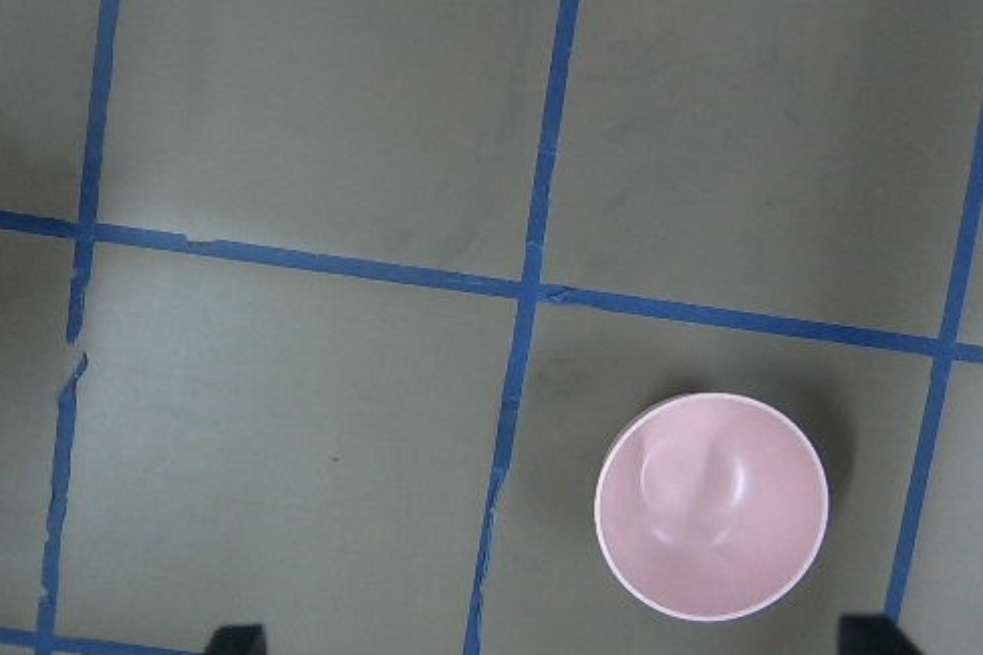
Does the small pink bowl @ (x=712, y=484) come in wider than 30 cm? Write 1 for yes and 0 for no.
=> 0
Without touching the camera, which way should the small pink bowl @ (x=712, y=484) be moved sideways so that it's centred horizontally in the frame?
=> left
